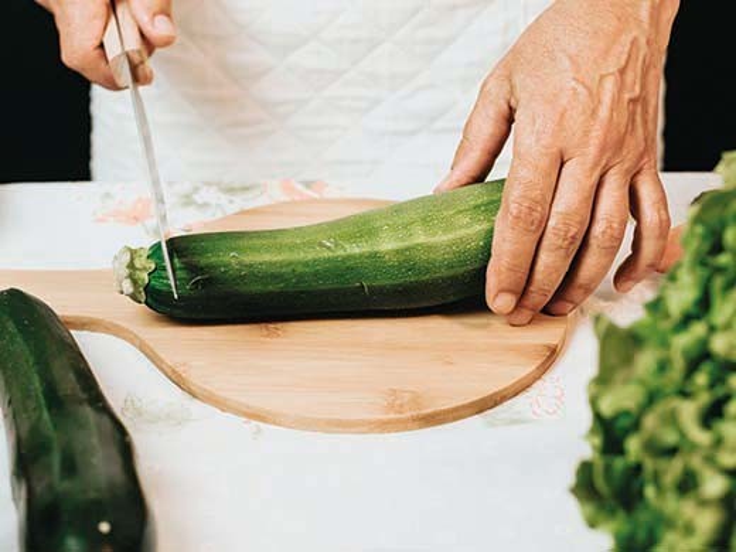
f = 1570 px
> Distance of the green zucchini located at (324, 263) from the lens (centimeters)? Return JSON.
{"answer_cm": 77.3}
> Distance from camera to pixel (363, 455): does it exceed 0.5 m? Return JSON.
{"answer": true}
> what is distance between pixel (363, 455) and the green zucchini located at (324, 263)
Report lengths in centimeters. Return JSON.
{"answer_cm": 11.6}
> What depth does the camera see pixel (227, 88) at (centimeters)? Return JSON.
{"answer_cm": 97.5}
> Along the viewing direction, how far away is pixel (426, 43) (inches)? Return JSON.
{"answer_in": 37.8}
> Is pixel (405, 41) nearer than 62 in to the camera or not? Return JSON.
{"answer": true}
